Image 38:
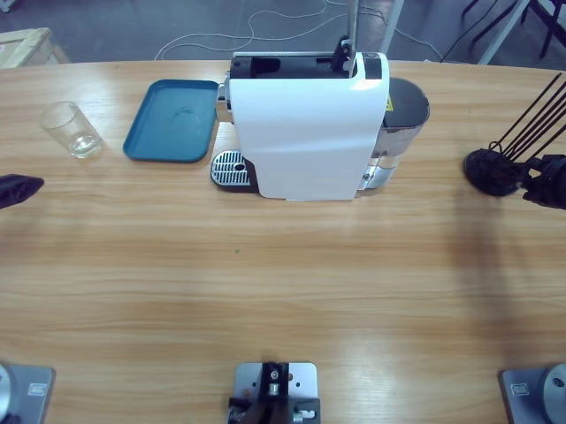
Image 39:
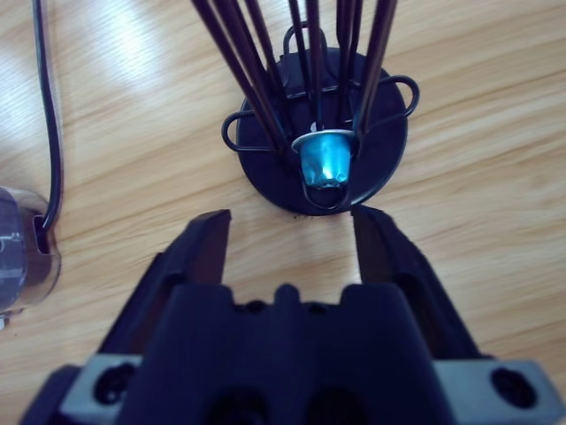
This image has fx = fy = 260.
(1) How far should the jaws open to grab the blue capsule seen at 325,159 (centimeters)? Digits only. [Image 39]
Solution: 2.8
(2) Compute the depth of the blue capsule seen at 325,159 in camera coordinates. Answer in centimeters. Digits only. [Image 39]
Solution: 13.7
